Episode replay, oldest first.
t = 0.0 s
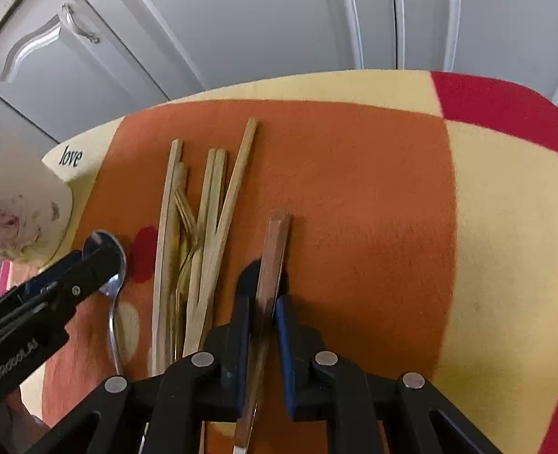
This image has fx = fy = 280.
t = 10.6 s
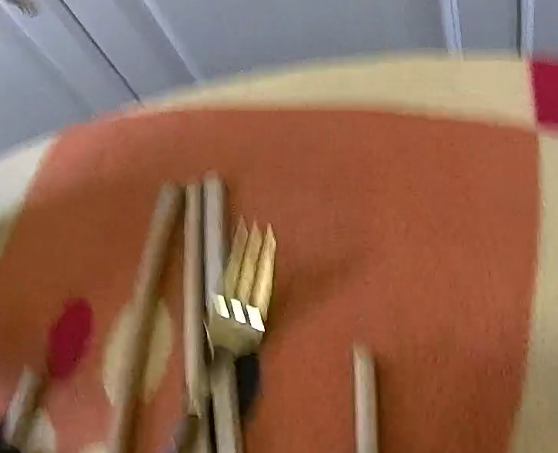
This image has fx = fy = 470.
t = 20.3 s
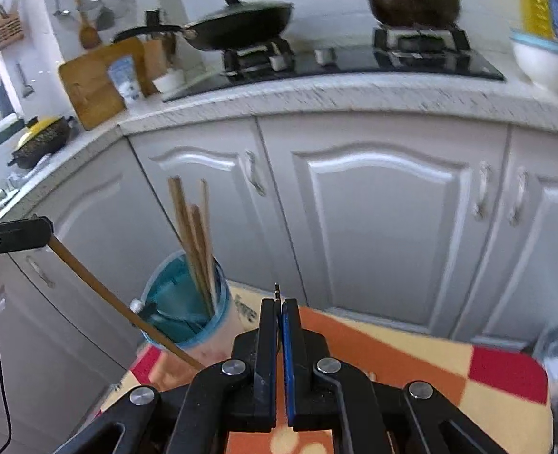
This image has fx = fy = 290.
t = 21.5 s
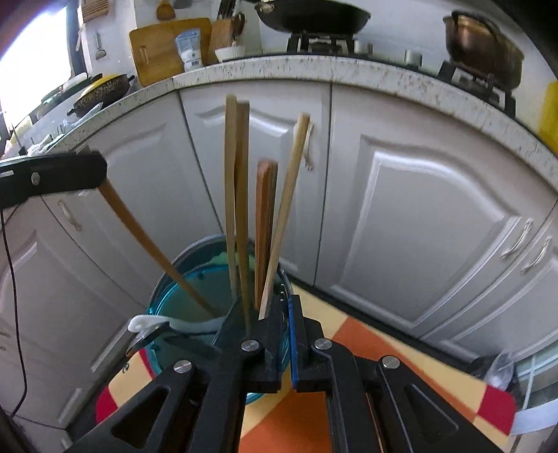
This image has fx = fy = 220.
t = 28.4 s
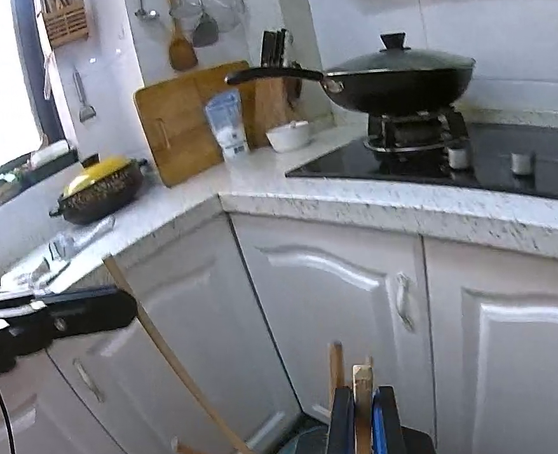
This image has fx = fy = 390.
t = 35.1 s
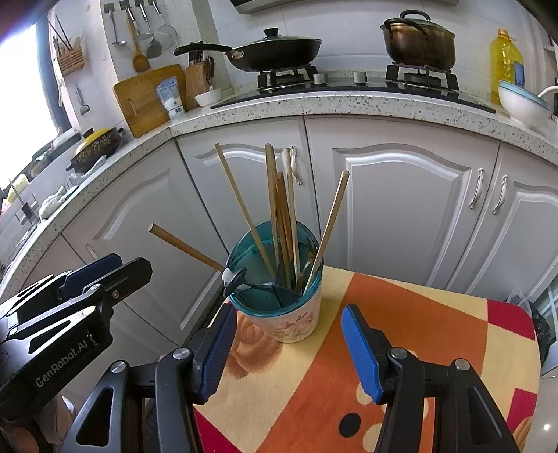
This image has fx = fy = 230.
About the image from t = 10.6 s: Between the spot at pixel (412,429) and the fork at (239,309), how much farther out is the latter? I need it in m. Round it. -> about 0.03 meters
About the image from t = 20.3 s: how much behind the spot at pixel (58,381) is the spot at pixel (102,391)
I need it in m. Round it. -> about 0.14 meters
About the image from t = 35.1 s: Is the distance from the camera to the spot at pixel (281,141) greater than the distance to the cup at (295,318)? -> yes
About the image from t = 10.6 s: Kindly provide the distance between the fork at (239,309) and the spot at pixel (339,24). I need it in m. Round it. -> about 0.40 meters
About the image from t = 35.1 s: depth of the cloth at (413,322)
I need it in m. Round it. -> about 0.28 meters
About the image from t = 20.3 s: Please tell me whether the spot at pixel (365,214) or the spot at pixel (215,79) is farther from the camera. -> the spot at pixel (215,79)
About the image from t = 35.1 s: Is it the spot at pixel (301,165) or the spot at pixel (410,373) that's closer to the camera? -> the spot at pixel (410,373)
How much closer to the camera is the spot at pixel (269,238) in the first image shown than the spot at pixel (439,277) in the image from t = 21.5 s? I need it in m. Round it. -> 0.25 meters
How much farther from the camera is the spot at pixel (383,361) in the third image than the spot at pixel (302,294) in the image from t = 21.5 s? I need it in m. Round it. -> 0.05 meters
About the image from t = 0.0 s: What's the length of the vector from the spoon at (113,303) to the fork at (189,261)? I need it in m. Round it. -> about 0.06 meters
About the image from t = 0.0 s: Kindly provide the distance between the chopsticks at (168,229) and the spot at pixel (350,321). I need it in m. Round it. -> about 0.11 meters
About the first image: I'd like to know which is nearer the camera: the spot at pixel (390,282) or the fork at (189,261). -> the spot at pixel (390,282)
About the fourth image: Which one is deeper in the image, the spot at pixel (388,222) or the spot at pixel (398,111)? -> the spot at pixel (388,222)
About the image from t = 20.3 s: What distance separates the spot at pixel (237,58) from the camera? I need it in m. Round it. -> about 0.69 meters
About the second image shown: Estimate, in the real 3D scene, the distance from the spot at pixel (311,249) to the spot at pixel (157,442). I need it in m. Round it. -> about 0.08 meters
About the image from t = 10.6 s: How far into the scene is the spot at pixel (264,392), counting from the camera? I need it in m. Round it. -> about 0.14 meters
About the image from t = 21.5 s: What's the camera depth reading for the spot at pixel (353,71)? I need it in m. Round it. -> about 0.24 meters
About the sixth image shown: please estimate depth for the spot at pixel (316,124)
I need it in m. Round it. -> about 0.47 meters
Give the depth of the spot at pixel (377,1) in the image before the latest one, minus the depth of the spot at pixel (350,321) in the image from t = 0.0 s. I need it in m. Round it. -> 0.84 meters
